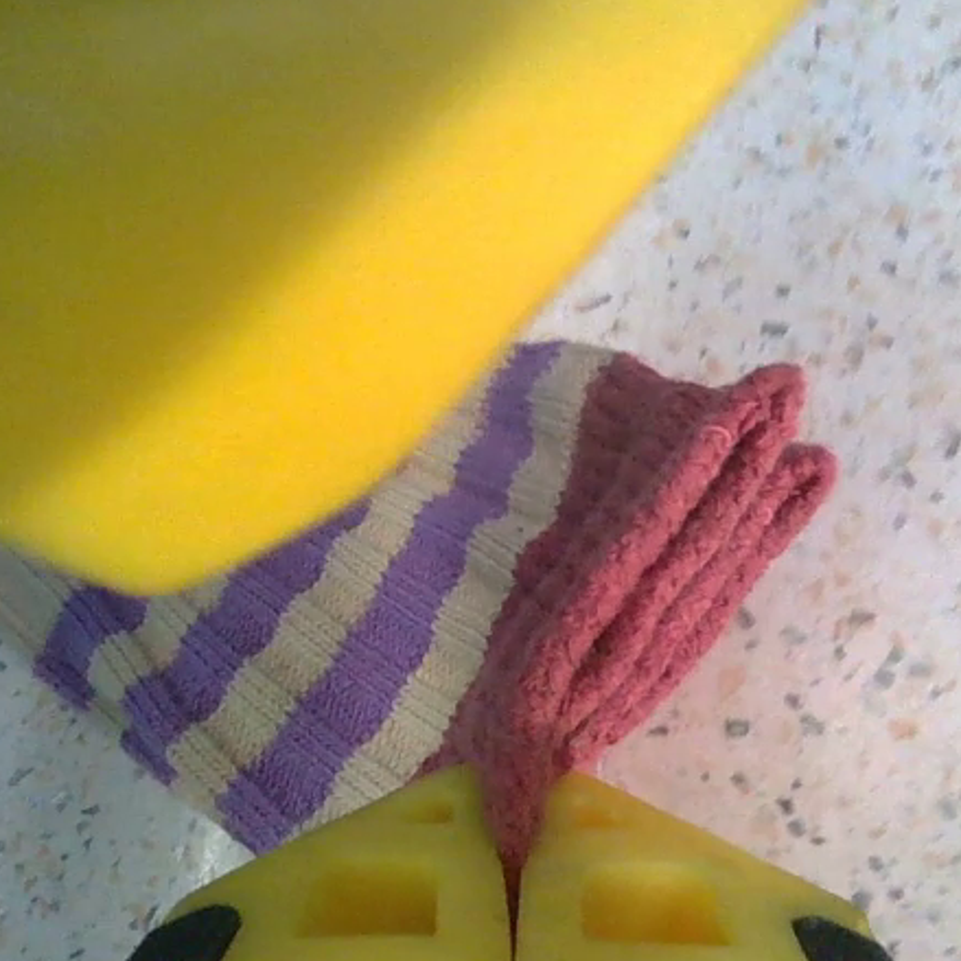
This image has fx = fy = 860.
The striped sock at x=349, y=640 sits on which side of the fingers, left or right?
Left.

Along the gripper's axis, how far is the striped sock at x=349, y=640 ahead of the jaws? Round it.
0.03 m.

